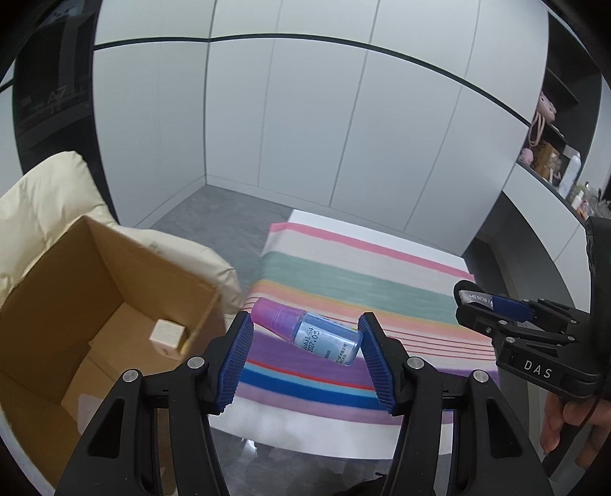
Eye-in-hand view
> Estimate the real-world distance between the spot at pixel (x=398, y=196) and the spot at pixel (x=291, y=292).
1006 mm.
> Please tell me the depth of the spot at pixel (x=344, y=193) as seen from the camera.
1278 mm.
> How far into the scene is the spot at pixel (x=340, y=142), counting from the camera?
1090 mm.
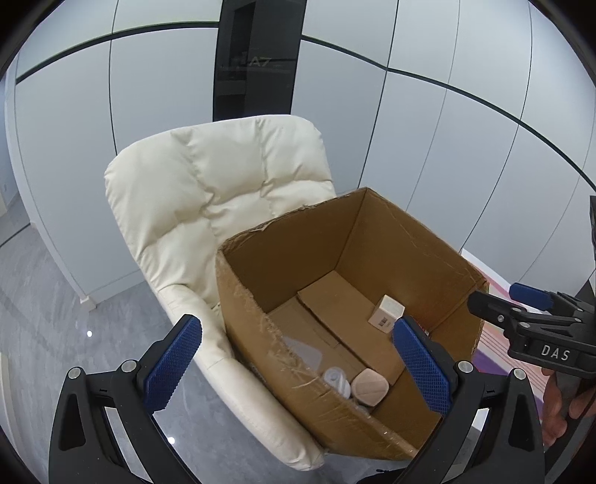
> Estimate the real-world distance between the spot at pixel (x=197, y=72) and the spot at pixel (x=343, y=211).
705 mm.
> Please tell me the depth of the spot at pixel (x=155, y=137) as seen from the camera.
306 mm.
> How far into the scene is the spot at pixel (x=223, y=127), counting from the camera?
397 mm.
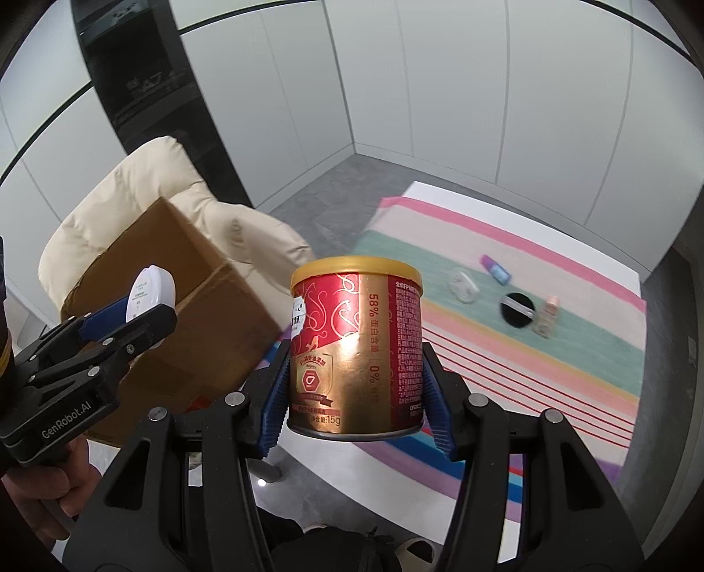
> Estimate the real-world distance between the spot at pixel (x=515, y=419) and the spot at pixel (x=379, y=460).
254 mm.
> Please tell me the depth of the spot at pixel (x=516, y=433) as seen from the camera.
61 mm.
> How far into the scene is the spot at pixel (x=202, y=420), counting from the camera?
68 mm.
